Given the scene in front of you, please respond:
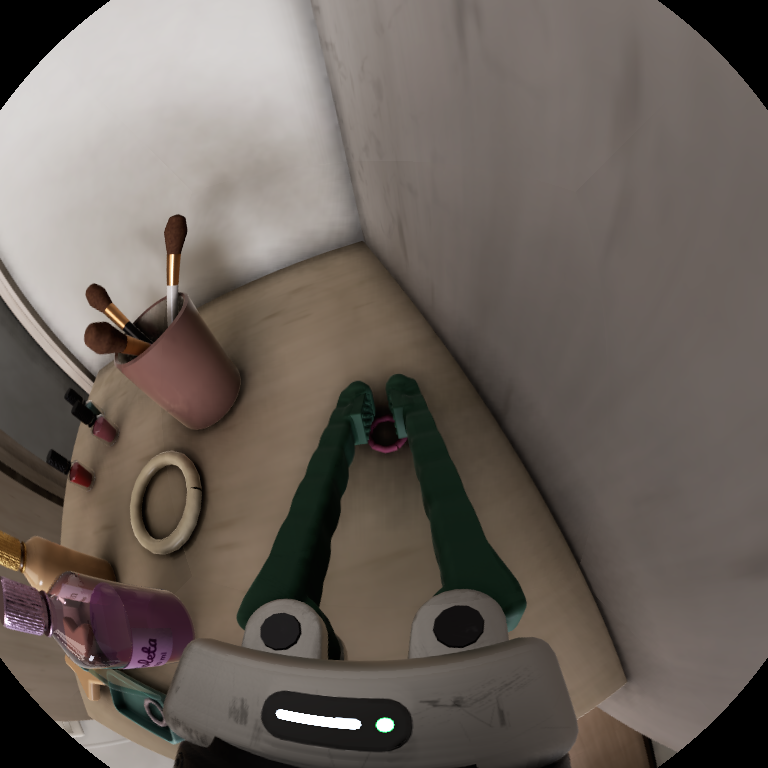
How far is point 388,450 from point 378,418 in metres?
0.022

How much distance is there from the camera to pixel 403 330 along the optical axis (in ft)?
0.729

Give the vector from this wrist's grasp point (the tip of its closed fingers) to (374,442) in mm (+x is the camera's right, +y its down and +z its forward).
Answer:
(-3, 26, -9)

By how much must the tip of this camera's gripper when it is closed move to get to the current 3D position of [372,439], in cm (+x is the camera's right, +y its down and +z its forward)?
(-0.5, 2.4, -0.8)

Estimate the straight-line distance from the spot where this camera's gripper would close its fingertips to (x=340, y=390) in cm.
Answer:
3.6

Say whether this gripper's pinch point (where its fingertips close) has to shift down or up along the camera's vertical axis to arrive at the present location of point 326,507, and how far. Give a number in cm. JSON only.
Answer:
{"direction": "down", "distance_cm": 3.0}

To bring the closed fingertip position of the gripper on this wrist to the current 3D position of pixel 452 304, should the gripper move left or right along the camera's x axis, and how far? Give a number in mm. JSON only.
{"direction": "right", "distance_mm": 45}

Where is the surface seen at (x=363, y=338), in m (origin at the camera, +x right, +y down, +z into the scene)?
(-0.016, -0.036, 0.223)

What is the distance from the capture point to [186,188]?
0.202 metres

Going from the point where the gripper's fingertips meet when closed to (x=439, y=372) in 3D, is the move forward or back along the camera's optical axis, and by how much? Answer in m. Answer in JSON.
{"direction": "forward", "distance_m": 0.019}

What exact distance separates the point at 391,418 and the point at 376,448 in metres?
0.021

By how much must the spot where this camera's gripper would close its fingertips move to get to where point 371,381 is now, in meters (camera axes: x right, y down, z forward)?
(-0.007, -0.010, 0.023)

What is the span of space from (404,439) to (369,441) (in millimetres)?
21

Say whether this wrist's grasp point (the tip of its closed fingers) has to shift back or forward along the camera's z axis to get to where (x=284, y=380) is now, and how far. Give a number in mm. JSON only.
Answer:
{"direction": "forward", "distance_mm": 36}

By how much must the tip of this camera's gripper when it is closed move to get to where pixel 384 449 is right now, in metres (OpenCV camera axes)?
(0.002, 0.029, -0.013)

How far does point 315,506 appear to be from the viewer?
0.081m

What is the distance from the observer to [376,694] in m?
0.020

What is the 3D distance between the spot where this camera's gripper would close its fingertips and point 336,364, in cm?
5.5

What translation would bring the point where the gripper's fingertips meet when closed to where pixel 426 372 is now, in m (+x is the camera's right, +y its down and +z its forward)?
(0.031, -0.017, 0.021)

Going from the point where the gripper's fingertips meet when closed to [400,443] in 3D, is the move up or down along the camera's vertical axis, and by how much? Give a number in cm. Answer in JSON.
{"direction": "down", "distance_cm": 2.6}
